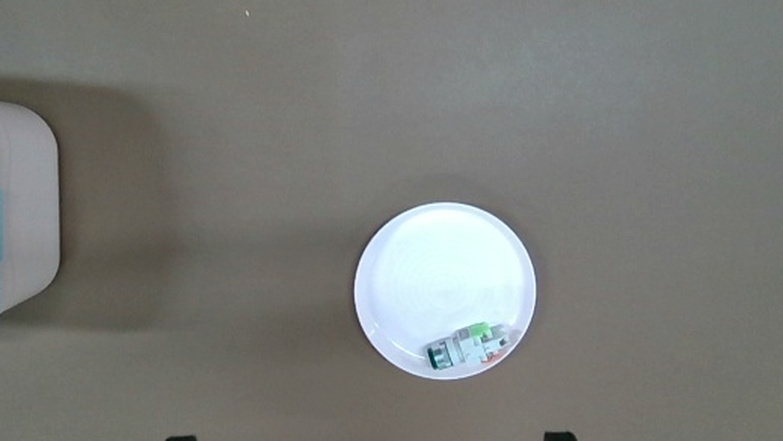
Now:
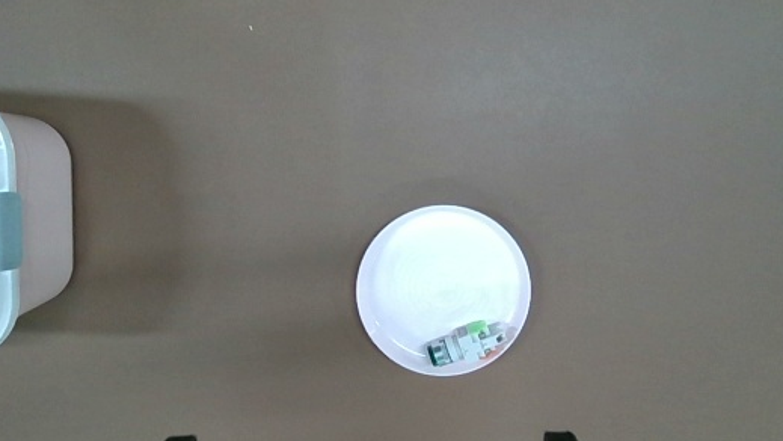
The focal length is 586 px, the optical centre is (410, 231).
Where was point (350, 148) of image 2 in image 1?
[350, 141]
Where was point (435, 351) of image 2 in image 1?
[435, 353]
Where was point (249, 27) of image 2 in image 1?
[245, 13]
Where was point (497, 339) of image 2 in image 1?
[499, 342]
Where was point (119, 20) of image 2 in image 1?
[109, 3]
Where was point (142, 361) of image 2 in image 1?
[131, 360]
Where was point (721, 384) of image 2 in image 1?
[730, 390]
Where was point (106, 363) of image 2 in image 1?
[94, 361]
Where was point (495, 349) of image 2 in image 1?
[498, 353]
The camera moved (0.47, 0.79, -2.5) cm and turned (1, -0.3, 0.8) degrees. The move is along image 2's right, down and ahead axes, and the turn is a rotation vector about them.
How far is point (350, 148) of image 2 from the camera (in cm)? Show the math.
In image 1: (350, 141)
Lens distortion: small
Corrected for the turn = (350, 141) rotated by (-1, 0.3, -0.8) degrees = (352, 152)
Disparity in y = 152 − 148 = 4 px, too small to triangulate
Depth ≈ 61.7 cm
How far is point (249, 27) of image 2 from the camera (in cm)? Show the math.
In image 1: (245, 13)
Lens distortion: small
Corrected for the turn = (245, 13) rotated by (-1, 0.3, -0.8) degrees = (246, 27)
Disparity in x = 246 − 249 = -3 px, too small to triangulate
Depth ≈ 60.2 cm
